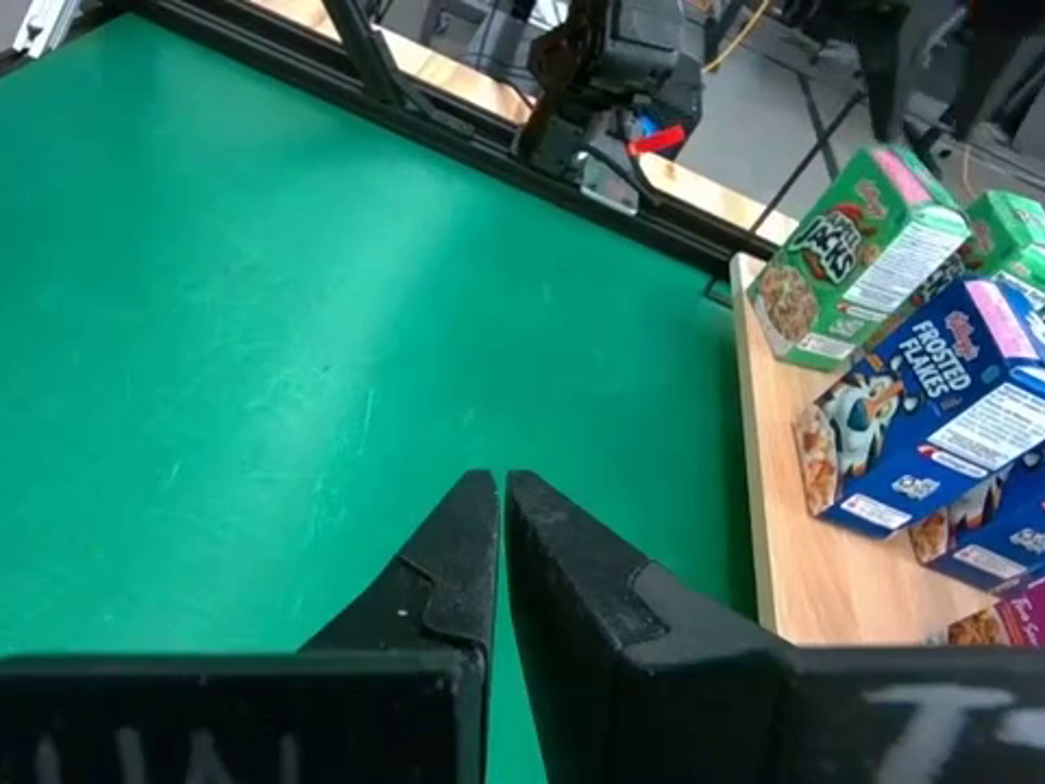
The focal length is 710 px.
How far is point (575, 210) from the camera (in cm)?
58.3
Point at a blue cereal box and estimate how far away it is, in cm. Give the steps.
Pixel: (956, 395)
Opposite edges: (879, 345), (972, 487)
Span in pixels = √((972 - 879)² + (487 - 345)²) = 170 px
Real span ≈ 8.0 cm
Depth = focal length · real span / span in pixels = 710 · 8.0 / 170 = 33.4 cm
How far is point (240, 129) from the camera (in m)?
0.511
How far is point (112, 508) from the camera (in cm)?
29.8
